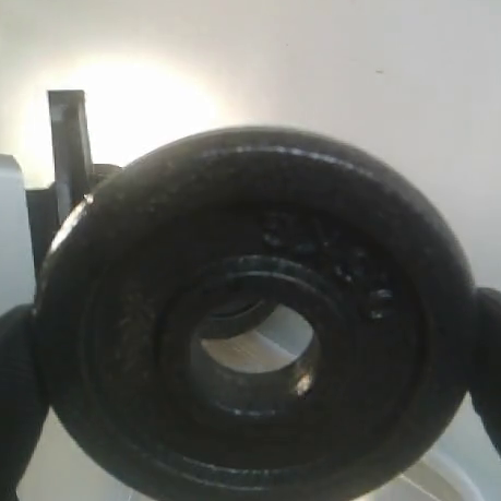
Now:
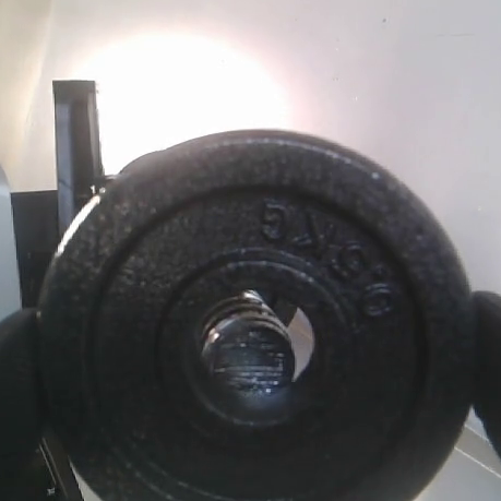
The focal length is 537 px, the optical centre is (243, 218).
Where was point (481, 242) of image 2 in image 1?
hidden
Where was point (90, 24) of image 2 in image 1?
[33, 43]
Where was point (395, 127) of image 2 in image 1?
hidden
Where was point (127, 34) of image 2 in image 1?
[68, 53]
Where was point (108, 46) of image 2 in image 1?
[50, 64]
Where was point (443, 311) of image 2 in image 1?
moved
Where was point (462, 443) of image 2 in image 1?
hidden
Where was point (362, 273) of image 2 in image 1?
moved
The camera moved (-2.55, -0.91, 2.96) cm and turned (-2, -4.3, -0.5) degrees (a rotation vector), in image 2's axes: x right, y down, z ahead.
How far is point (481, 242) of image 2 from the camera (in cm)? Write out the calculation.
Match in image 1: hidden, so can't triangulate
Depth by eye ~ 21.4 cm
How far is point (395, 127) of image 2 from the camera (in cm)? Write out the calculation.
Match in image 1: hidden, so can't triangulate
Depth by eye ~ 26.4 cm
